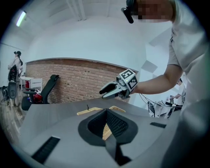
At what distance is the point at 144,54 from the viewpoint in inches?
30.09

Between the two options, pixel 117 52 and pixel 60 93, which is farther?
pixel 60 93

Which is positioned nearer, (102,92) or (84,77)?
(102,92)

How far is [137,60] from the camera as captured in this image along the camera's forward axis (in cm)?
93.4

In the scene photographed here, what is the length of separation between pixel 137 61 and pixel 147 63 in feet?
0.749

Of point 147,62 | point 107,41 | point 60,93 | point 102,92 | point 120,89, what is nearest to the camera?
point 120,89

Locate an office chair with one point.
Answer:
(49, 87)

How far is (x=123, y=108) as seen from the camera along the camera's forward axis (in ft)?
2.017

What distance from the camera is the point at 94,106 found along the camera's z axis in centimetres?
54.7

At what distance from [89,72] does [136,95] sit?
1.120m

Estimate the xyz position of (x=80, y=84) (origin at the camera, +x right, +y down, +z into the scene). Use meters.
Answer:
(-0.565, -0.002, 1.038)

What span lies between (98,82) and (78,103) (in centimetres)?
62.4

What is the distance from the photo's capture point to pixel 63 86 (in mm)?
1010

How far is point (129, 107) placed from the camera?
25.63 inches

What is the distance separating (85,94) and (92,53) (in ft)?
2.879

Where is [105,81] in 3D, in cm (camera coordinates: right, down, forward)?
(1.3, -5.2, 107.2)

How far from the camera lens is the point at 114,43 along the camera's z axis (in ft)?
2.879

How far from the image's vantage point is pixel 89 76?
3.408ft
